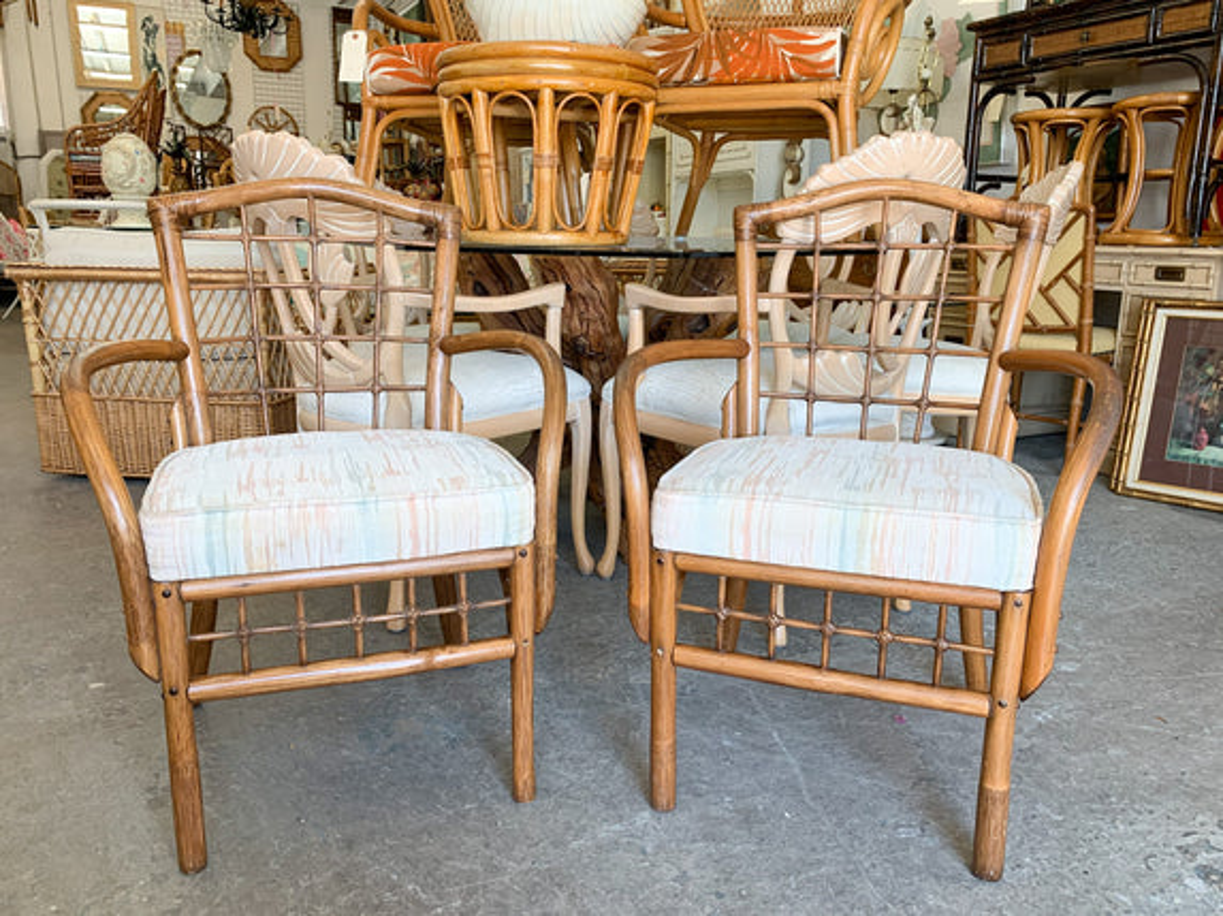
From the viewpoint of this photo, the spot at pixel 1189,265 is 378.7 centimetres away.
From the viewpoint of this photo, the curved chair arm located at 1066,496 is 167.7 centimetres away.
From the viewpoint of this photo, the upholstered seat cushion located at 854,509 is 171.5 centimetres away.
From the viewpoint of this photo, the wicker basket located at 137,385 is 362.8 centimetres away.
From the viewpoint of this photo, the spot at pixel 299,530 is 170.0 centimetres away.
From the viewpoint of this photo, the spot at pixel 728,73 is 300.7 centimetres away.
